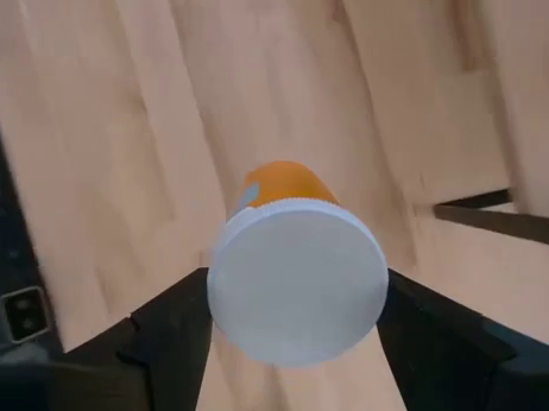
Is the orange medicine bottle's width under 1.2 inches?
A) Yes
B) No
B
